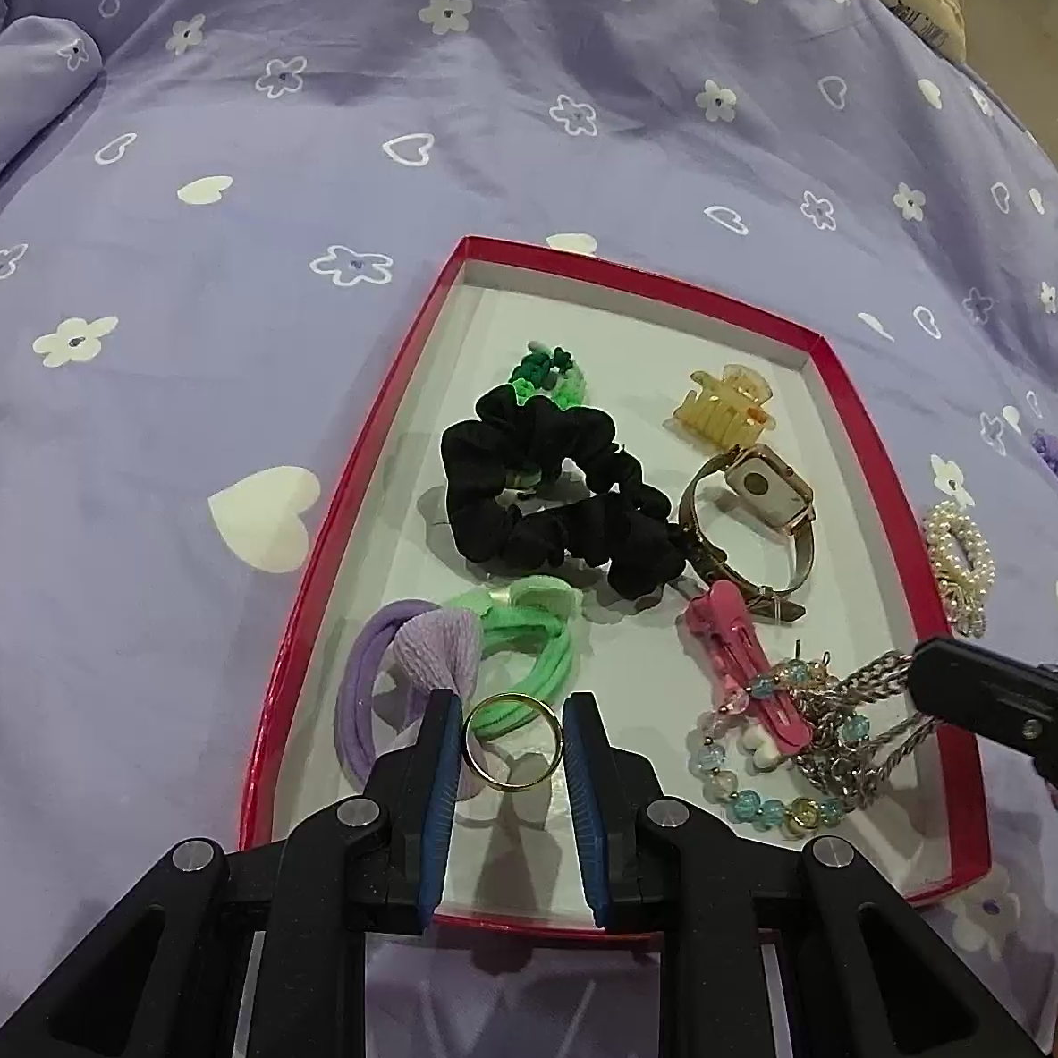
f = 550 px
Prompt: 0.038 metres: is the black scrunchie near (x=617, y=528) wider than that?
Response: Yes

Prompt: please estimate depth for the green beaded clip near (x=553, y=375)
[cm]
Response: Depth: 22.1 centimetres.

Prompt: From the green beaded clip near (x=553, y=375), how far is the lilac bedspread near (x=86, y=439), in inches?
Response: approx 7.4 inches

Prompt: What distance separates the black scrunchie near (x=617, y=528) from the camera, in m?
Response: I'd say 0.159 metres.

